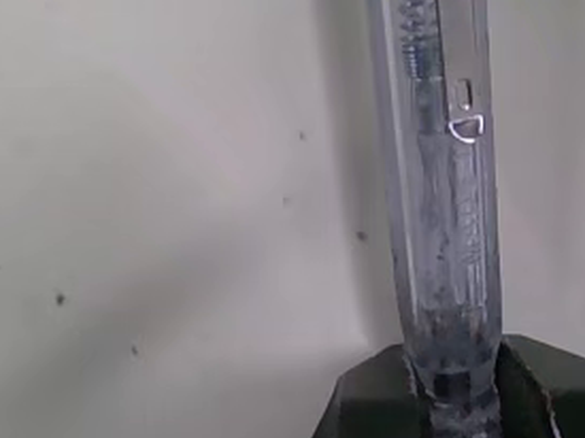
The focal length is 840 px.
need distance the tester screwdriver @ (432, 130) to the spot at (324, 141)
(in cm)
approximately 1.2 cm
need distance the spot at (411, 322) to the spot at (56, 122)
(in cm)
approximately 4.3 cm
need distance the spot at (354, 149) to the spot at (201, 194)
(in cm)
approximately 1.7 cm
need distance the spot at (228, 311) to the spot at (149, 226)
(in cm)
approximately 1.3 cm
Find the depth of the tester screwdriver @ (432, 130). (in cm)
approximately 8.3 cm
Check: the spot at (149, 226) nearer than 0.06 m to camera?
no
